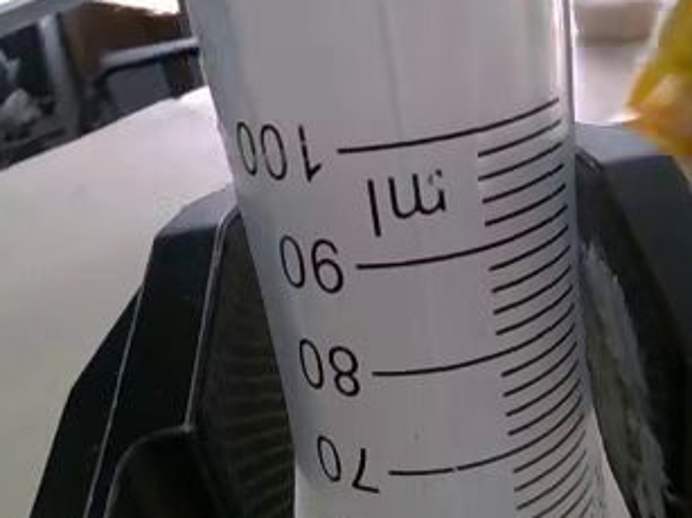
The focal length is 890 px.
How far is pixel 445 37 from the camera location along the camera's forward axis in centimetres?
7.0

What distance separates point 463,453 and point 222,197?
34 millimetres

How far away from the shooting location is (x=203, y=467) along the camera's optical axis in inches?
2.55

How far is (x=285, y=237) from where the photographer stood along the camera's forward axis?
7.9 cm

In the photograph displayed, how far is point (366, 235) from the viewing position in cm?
7.5

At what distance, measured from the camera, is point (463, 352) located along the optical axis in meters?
0.080

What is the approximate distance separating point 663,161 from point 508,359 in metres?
0.023

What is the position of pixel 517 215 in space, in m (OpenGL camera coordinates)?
(0.015, 0.004, -0.077)

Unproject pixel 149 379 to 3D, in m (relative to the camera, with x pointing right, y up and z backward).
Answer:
(-0.015, -0.009, -0.067)

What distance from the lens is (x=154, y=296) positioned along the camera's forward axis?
75 millimetres

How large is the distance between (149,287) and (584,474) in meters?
0.050

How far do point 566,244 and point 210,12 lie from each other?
39 mm

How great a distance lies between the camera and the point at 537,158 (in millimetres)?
77

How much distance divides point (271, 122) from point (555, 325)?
0.033 metres

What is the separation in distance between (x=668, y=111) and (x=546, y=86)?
305 mm

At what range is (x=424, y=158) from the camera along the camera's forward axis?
72 millimetres

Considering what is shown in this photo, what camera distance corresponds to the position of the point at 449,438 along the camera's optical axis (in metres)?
0.085

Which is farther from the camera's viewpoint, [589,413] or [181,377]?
[589,413]

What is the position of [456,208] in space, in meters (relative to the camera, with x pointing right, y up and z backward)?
(0.009, 0.004, -0.074)
